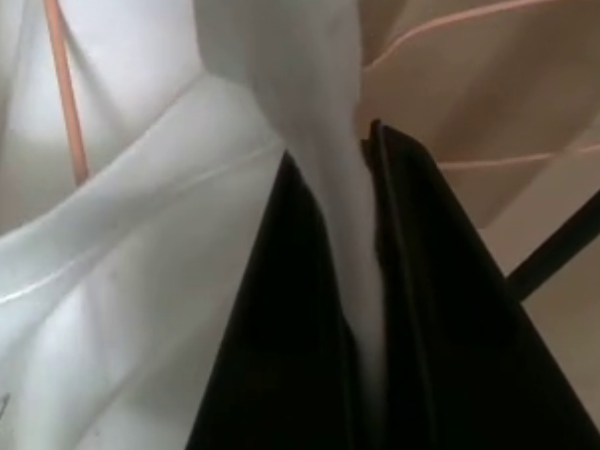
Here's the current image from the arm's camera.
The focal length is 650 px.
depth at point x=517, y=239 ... 71.1 cm
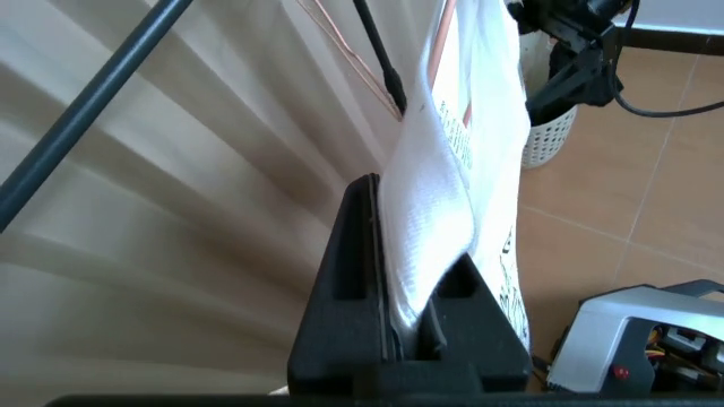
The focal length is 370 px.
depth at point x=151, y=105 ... 59.4 cm
